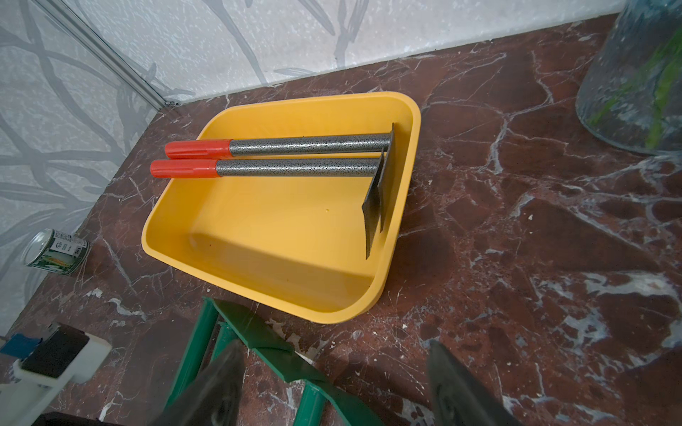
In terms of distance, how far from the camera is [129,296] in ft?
1.30

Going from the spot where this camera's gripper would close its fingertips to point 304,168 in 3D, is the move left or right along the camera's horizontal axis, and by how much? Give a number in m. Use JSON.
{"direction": "left", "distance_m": 0.038}

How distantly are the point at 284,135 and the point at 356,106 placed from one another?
145 millimetres

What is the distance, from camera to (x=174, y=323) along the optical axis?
1.115 feet

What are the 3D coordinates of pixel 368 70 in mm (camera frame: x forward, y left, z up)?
(430, -64, 241)

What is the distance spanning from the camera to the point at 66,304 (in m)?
0.45

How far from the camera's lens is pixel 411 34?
419mm

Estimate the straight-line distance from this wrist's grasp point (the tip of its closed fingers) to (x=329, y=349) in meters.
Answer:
0.18

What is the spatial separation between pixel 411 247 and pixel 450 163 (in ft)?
0.37

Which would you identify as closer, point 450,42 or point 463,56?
point 463,56

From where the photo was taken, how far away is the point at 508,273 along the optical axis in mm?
225

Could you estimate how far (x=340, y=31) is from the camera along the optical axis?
444 mm

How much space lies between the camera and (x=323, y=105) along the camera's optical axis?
32.7cm

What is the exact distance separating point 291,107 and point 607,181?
36.6cm

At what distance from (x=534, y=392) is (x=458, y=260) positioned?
108 millimetres

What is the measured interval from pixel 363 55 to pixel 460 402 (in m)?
0.53

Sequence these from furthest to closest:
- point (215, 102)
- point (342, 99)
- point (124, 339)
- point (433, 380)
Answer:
point (215, 102) > point (124, 339) > point (342, 99) > point (433, 380)

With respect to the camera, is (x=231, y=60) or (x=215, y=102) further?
(x=215, y=102)

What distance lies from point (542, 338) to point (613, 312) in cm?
5.5

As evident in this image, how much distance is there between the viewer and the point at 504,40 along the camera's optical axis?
34.8 centimetres

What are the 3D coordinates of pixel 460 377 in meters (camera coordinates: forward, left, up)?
(0.073, -0.039, -0.046)

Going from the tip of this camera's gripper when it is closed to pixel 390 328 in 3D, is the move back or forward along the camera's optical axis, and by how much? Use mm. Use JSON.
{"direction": "forward", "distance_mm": 145}

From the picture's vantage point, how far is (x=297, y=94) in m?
0.48

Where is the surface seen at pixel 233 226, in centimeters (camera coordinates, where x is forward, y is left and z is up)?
(37.6, 15.6, -1.8)

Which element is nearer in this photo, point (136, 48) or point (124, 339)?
point (124, 339)

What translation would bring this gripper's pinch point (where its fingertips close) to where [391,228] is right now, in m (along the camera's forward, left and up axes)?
(0.112, -0.050, 0.039)

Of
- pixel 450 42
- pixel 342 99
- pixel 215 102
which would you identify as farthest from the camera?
pixel 215 102
